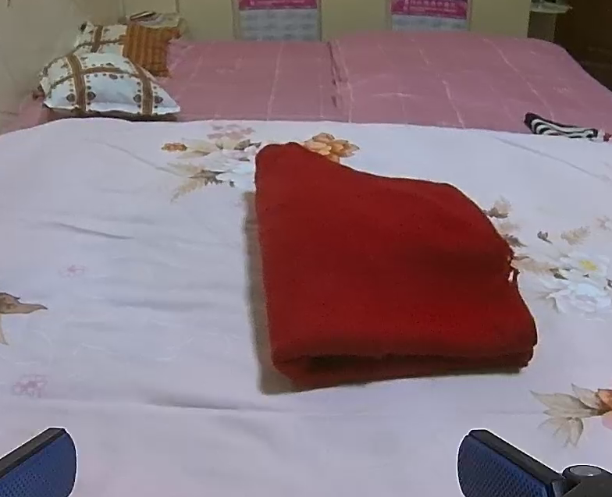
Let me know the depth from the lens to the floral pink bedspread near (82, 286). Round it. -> 51 cm
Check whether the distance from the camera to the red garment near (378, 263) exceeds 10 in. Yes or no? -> Yes
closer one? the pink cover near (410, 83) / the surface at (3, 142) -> The surface at (3, 142)
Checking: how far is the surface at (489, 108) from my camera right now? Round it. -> 149 cm
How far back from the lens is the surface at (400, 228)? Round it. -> 51 cm
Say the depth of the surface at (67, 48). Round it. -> 190 cm
